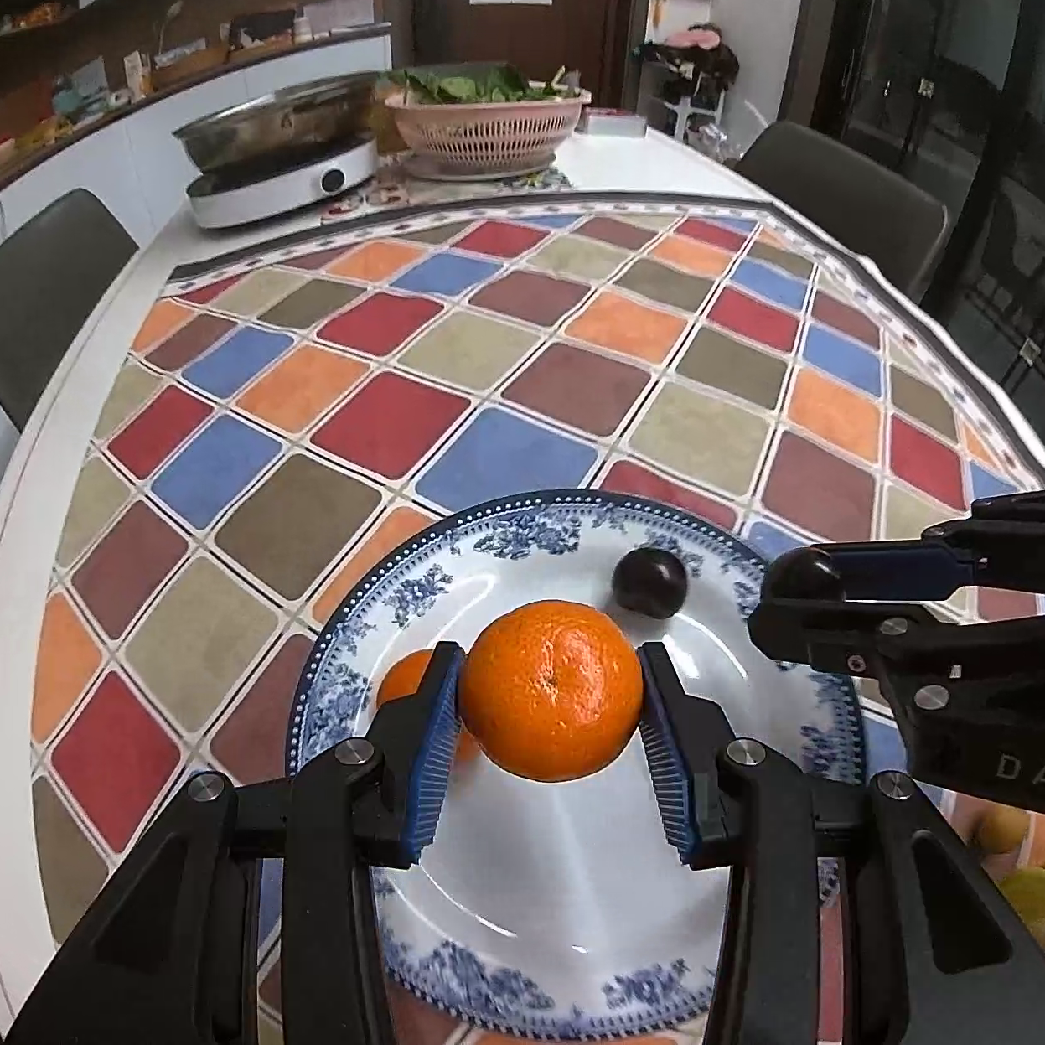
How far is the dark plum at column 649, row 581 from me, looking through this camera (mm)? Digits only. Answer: 192
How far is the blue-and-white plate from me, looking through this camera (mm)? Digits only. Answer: 140
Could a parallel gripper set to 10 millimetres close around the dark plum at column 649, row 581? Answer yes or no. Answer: no
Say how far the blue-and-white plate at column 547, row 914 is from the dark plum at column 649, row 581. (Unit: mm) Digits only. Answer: 129
